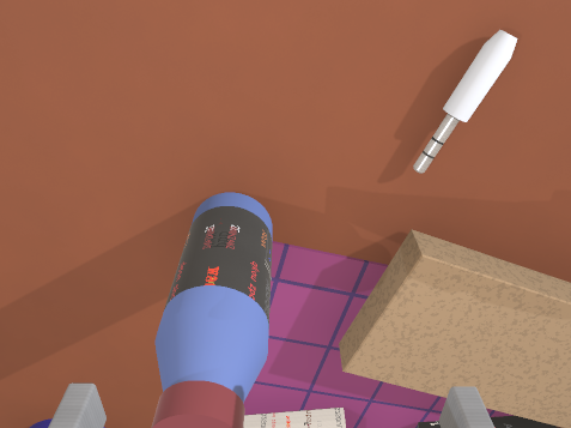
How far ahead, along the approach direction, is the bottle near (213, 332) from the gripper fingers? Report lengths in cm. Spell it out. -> Four centimetres
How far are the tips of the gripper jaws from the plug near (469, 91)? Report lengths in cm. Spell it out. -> Sixteen centimetres
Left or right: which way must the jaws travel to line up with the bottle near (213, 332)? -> Left
